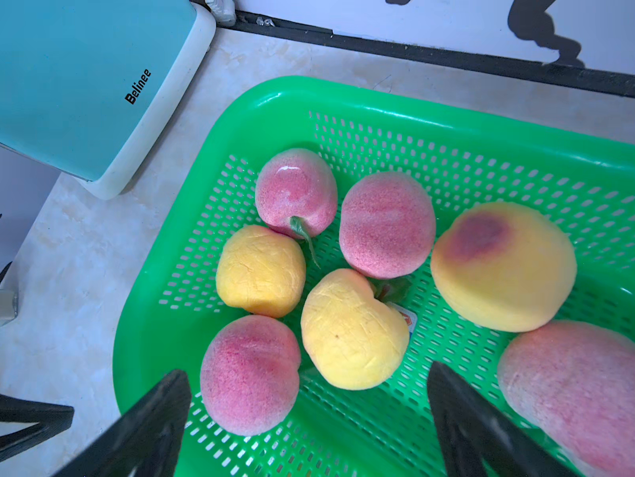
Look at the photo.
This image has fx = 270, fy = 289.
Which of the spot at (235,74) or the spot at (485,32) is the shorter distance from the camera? the spot at (485,32)
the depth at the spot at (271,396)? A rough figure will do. approximately 18 cm
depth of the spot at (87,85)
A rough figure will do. approximately 27 cm
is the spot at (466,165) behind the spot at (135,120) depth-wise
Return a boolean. false
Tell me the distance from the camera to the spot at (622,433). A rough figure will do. approximately 13 cm
